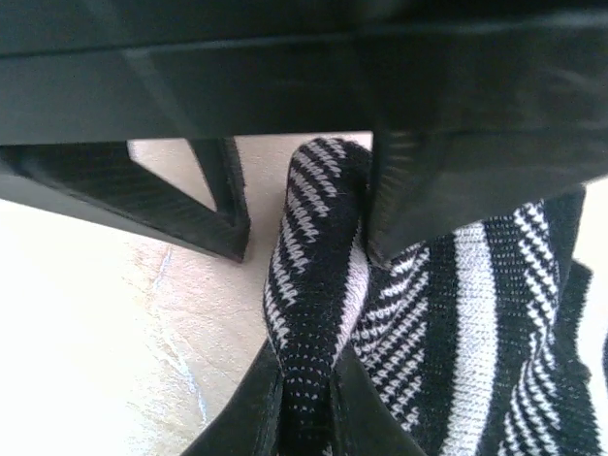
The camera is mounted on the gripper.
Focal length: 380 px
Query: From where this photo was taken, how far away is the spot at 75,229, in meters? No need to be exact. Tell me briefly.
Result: It's roughly 0.11 m from the lens.
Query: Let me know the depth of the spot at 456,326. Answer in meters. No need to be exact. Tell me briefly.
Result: I'd say 0.11 m.
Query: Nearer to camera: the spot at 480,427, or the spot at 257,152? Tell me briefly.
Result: The spot at 480,427, by the look of it.
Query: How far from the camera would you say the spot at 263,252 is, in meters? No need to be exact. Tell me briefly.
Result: It's 0.12 m away.
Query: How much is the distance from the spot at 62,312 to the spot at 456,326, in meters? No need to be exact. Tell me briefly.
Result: Somewhere around 0.11 m.
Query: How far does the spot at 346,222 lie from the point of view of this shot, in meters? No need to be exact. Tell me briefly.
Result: It's about 0.09 m away.
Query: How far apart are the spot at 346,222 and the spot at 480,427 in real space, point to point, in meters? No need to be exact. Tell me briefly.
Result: Roughly 0.07 m in a straight line.
